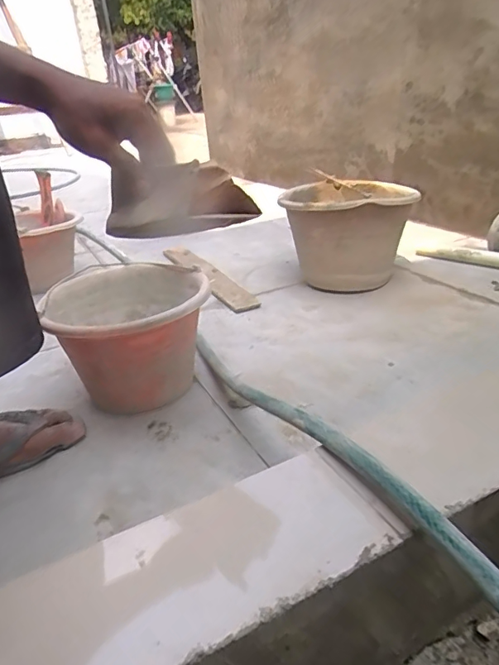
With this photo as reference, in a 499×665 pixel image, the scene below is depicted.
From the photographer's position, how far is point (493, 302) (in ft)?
3.160

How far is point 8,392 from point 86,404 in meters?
0.145

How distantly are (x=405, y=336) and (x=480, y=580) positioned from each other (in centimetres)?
59.3

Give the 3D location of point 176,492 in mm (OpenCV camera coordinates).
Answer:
(-83, 181, 561)

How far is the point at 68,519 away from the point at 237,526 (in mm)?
210

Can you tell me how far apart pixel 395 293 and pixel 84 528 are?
76.0cm

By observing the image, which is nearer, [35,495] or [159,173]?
[159,173]

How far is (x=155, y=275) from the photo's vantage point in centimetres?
80.2

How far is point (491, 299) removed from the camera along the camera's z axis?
3.182 feet

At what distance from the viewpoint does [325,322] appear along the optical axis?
924 mm

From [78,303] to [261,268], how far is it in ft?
1.786

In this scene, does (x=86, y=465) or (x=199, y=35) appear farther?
(x=199, y=35)

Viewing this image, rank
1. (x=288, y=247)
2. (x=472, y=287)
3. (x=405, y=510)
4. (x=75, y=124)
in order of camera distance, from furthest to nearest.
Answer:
1. (x=288, y=247)
2. (x=472, y=287)
3. (x=75, y=124)
4. (x=405, y=510)

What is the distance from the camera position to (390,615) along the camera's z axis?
0.390 metres

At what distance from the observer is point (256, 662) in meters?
0.332

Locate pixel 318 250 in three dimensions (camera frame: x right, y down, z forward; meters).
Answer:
(0.146, -0.176, 1.038)

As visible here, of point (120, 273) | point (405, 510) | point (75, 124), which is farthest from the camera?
point (120, 273)

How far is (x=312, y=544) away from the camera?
0.594 meters

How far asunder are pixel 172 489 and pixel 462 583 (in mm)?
306

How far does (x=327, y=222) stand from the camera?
100.4cm

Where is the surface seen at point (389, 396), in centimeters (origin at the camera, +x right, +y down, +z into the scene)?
(19.8, 9.0, 69.6)

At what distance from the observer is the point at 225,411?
2.273ft

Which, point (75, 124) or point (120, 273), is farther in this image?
point (120, 273)
